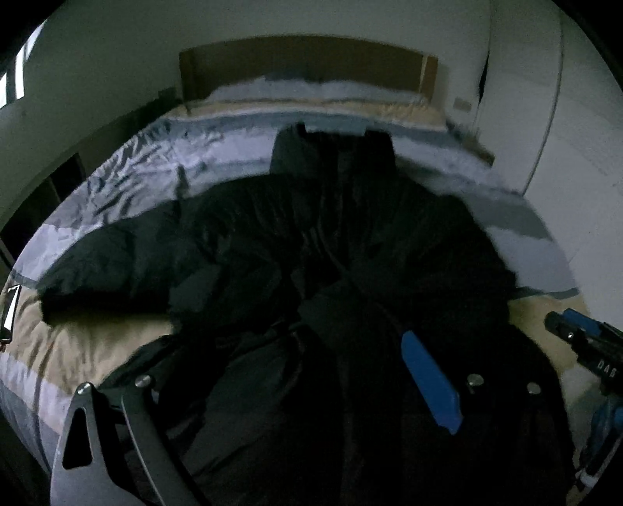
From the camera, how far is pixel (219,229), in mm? 344 millimeters.
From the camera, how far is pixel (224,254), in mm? 298 millimeters.
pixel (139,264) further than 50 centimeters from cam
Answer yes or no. No.
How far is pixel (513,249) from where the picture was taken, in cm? 39.1 centimeters.
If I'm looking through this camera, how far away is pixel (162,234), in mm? 329 millimeters.
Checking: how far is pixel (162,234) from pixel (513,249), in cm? 69.6 centimeters.
